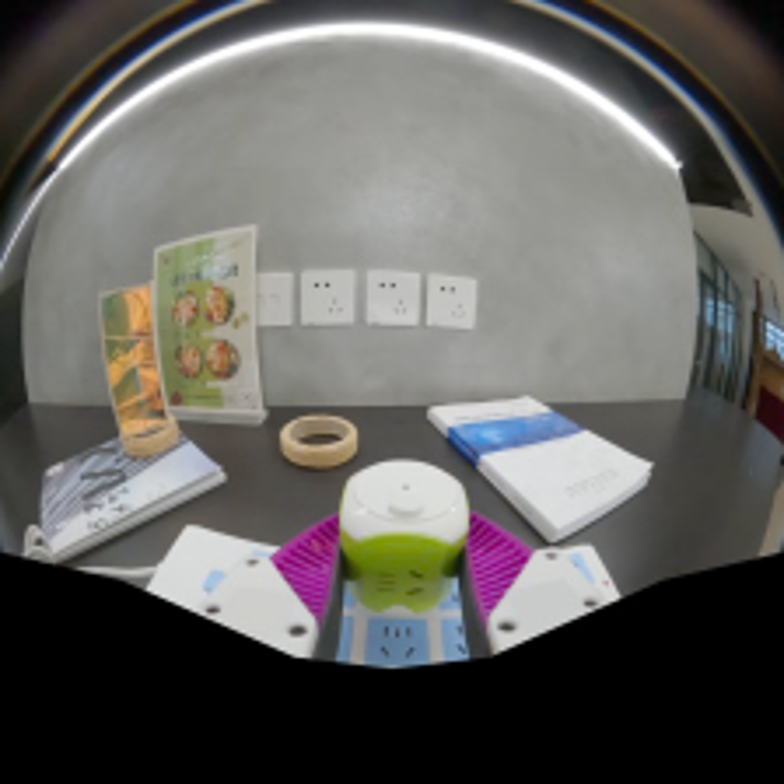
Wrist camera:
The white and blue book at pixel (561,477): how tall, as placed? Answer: It stands 2.2 centimeters high.
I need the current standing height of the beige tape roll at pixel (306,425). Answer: I'd say 2.6 centimeters.
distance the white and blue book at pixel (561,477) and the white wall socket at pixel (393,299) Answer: ~36.6 centimeters
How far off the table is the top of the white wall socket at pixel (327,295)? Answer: Its top is 22.6 centimeters up.
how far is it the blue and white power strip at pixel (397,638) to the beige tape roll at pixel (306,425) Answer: I'd say 33.0 centimeters.
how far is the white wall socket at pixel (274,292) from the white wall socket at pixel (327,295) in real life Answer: Around 8.9 centimeters.
